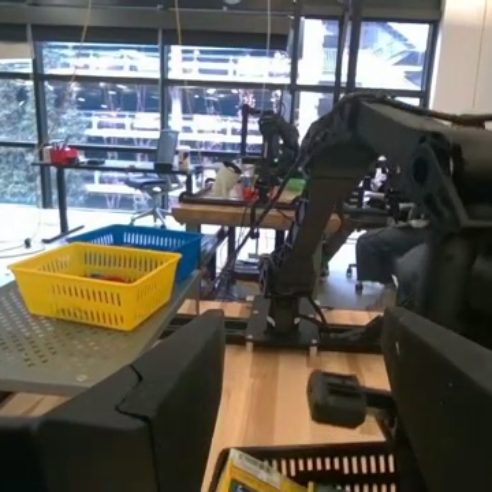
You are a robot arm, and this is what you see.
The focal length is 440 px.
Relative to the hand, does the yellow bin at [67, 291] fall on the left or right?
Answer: left
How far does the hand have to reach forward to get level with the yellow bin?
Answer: approximately 12.4in
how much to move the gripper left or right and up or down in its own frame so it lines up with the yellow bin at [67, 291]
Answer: 8.6in left, 5.5in down
